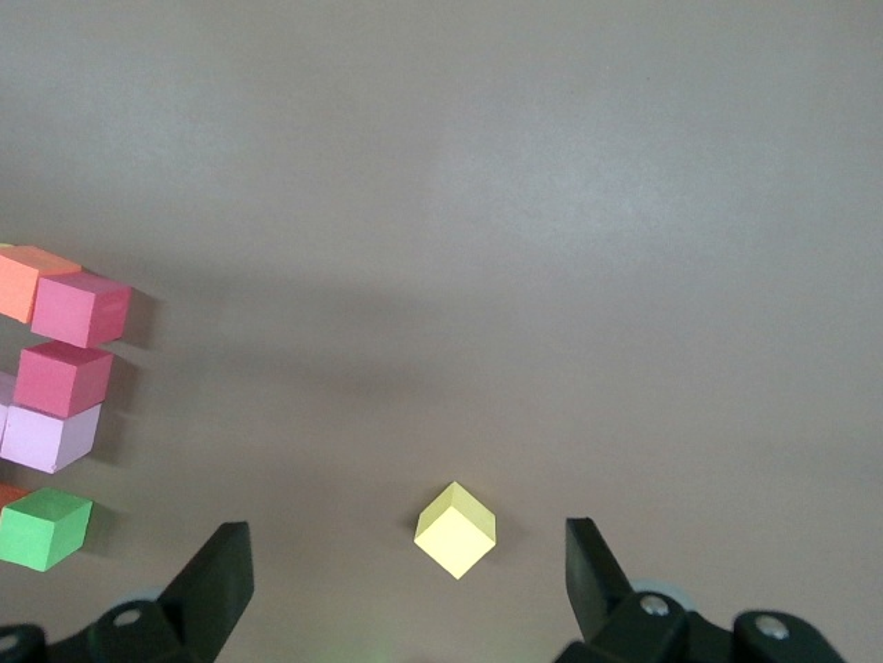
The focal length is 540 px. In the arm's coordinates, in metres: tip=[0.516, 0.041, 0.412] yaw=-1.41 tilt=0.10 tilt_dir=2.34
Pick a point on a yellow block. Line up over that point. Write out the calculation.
Yellow block: at (455, 528)
Where the gripper would land: (463, 321)
Gap right in the picture ≈ -0.008 m
Gap up in the picture ≈ -0.210 m
Picture right, in the arm's axes = (cos(yaw), sin(yaw)) = (cos(-1.41), sin(-1.41)) = (0.160, -0.987)
Picture up, in the arm's axes = (-sin(yaw), cos(yaw)) = (0.987, 0.160)
Move = gap right · picture right + gap up · picture up = -0.008 · (0.160, -0.987) + (-0.210) · (0.987, 0.160) = (-0.209, -0.026) m
Goal = tip + move = (0.516, 0.041) + (-0.209, -0.026) = (0.307, 0.015) m
Length of the move = √((-0.209)² + (-0.026)²) = 0.211 m
Lined up before moving (within 0.02 m)? 0.211 ≥ 0.02, so no
